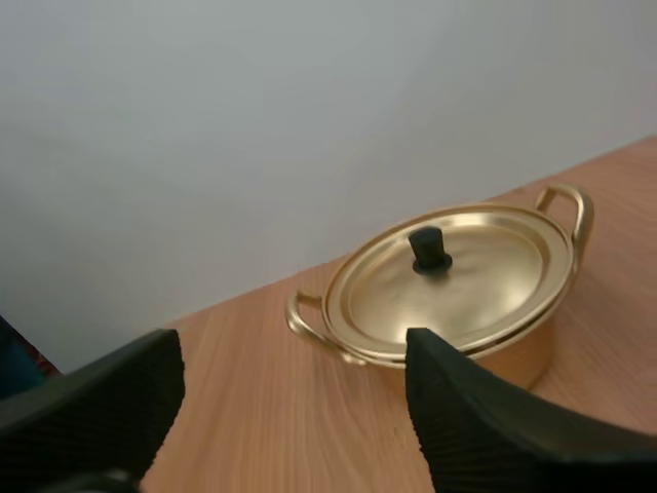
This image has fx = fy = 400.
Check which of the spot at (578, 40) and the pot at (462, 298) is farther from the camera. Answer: I'd go with the spot at (578, 40).
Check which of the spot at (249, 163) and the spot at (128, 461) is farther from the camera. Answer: I'd go with the spot at (249, 163).
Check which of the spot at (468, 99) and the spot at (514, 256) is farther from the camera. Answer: I'd go with the spot at (468, 99).
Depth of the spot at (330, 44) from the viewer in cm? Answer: Looks like 40.2 cm.
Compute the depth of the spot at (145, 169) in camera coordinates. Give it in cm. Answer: That's 44.5 cm.
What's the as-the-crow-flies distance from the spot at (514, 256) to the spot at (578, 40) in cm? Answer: ~30.7 cm
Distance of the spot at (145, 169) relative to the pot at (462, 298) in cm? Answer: Estimated: 37.4 cm.
